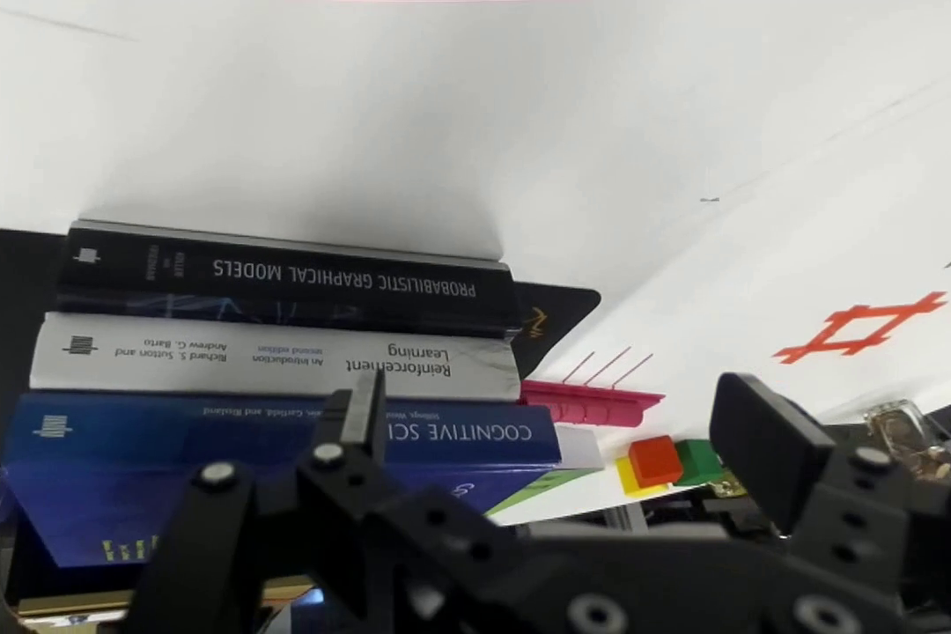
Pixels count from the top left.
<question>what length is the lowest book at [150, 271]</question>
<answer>About 0.236 meters.</answer>
